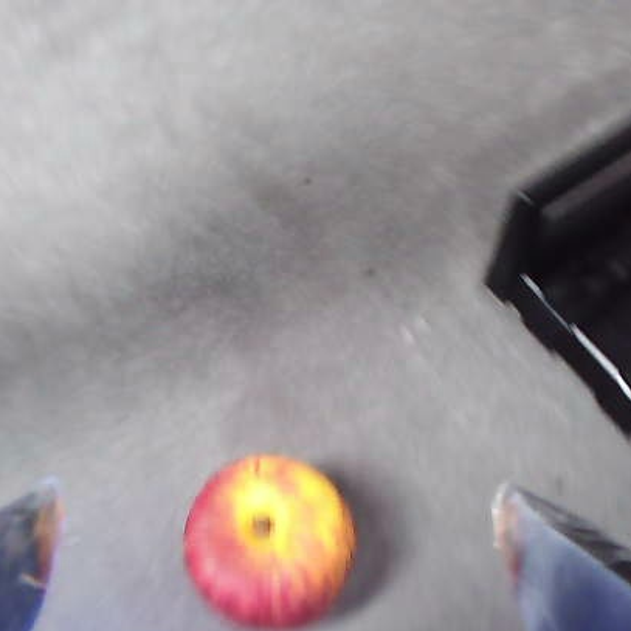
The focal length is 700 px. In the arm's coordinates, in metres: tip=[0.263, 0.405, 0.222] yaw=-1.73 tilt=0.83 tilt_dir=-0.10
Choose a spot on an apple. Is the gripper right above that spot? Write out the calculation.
Apple: at (270, 540)
Spot straight below the gripper: (302, 609)
Offset right in the image: about -0.012 m
Offset up in the image: about 0.024 m
Image right, in the arm's axes = (cos(yaw), sin(yaw)) = (cos(-1.73), sin(-1.73)) = (-0.159, -0.987)
Image up, in the arm's axes = (-sin(yaw), cos(yaw)) = (0.987, -0.159)
Move = offset right * image right + offset up * image up = -0.012 * (-0.159, -0.987) + 0.024 * (0.987, -0.159) = (0.026, 0.008) m
Goal = tip + move = (0.263, 0.405) + (0.026, 0.008) = (0.289, 0.413) m
Distance to move = sqrt(0.026^2 + 0.008^2) = 0.027 m
Lined up (within 0.02 m)? 0.027 >= 0.02, so no
